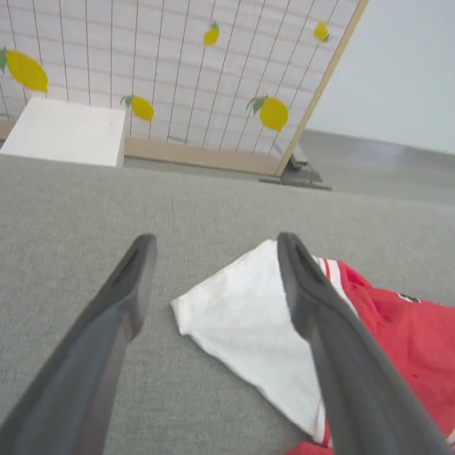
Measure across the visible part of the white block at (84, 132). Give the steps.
Real size ≈ 23.1 cm
Endpoints: (14, 125), (123, 137)
Size in the image = sqrt((123 - 14)^2 + (137 - 125)^2) = 110 px
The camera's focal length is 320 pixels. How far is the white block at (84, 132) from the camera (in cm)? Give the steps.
Depth = focal length * real size / size in the image = 320 * 23.1 / 110 = 67.2 cm
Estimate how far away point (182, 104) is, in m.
0.786
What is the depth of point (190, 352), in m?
0.210
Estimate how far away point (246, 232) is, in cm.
30.3
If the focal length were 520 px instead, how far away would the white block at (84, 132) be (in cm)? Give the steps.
Depth = focal length * real size / size in the image = 520 * 23.1 / 110 = 109.2 cm
